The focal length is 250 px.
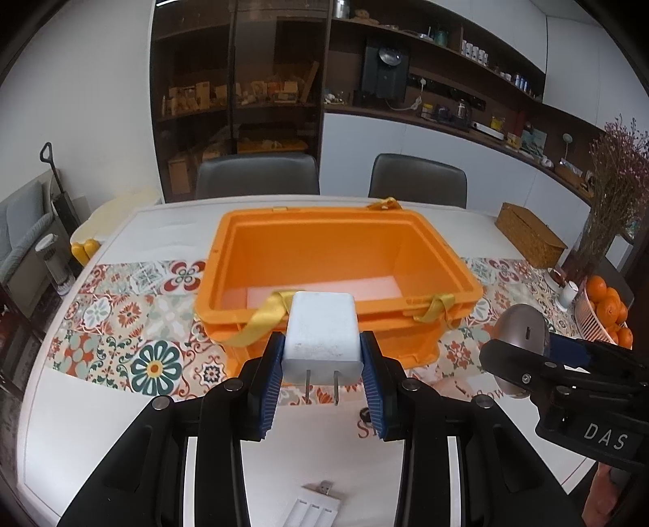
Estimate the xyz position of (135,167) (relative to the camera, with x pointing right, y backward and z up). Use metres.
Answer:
(-1.245, -1.205, 0.728)

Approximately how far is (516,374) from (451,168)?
869mm

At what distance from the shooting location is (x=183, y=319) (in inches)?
13.87

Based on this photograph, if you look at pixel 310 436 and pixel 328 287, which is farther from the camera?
pixel 328 287

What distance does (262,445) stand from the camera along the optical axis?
0.757 feet

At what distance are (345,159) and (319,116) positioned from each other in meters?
0.243

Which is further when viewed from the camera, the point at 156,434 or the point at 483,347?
the point at 483,347

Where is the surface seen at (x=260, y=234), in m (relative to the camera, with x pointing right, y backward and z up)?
(-0.086, -0.338, 0.057)

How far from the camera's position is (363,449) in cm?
23.5

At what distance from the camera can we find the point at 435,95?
3.887 feet

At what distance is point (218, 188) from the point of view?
677mm

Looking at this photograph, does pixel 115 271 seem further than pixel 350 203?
No

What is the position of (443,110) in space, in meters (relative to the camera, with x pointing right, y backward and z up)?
(0.735, -1.123, 0.996)

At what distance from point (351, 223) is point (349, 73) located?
4.384 ft

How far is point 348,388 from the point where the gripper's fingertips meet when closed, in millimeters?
203

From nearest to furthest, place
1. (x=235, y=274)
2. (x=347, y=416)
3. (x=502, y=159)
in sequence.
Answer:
1. (x=347, y=416)
2. (x=235, y=274)
3. (x=502, y=159)

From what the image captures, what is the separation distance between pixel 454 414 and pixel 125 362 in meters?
0.410

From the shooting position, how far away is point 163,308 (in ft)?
1.188

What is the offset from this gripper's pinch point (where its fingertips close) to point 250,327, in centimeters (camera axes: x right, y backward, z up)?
(-5.6, -5.9, -0.6)

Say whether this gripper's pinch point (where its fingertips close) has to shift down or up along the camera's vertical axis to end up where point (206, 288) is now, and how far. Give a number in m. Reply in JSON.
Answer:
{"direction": "up", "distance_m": 0.024}

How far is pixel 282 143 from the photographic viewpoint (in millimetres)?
1184

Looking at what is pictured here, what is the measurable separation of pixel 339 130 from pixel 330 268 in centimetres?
85.6

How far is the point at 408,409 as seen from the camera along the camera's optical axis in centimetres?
6.7

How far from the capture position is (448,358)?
1.095 ft

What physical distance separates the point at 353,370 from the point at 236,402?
0.178 feet

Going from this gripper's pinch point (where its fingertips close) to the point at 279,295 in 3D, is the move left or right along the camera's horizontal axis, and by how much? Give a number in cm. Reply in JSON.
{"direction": "left", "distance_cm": 3.3}

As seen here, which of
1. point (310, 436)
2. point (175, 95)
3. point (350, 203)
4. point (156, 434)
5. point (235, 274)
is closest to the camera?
point (156, 434)
